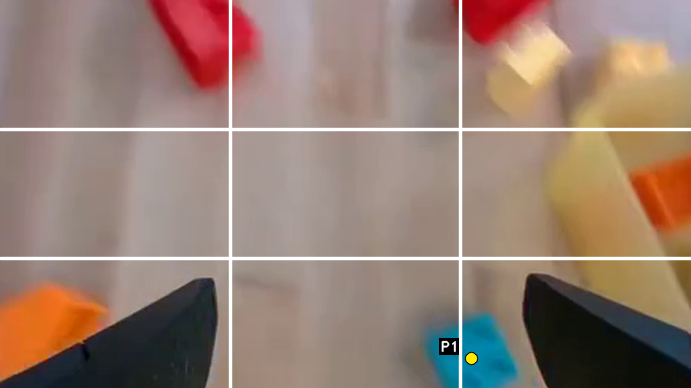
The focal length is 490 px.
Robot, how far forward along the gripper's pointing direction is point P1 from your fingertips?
8.8 centimeters
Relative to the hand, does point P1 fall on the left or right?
right
